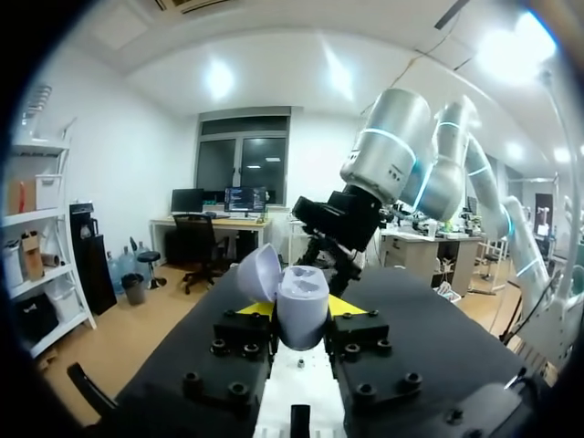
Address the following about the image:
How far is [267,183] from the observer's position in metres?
2.96

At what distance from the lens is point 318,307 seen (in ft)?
0.28

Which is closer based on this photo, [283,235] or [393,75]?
[393,75]

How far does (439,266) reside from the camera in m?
1.45

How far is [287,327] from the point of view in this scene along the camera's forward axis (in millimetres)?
85

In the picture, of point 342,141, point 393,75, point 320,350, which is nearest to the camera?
point 320,350

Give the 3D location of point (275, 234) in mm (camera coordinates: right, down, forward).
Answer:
(-378, 172, 2820)

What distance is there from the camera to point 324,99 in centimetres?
234.5

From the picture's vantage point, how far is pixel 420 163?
0.25 m

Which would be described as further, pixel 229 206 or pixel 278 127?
pixel 278 127

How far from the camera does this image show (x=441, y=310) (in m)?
0.36

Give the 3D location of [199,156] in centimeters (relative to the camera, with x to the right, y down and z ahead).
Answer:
(-181.1, -119.4, 294.6)

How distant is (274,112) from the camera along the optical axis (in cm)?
271.7

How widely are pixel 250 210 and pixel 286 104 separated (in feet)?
5.62

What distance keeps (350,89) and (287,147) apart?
4.247 feet

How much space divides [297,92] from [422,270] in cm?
259.0

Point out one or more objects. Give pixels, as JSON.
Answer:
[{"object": "lid", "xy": [257, 273]}]

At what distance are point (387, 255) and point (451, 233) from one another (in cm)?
73.0
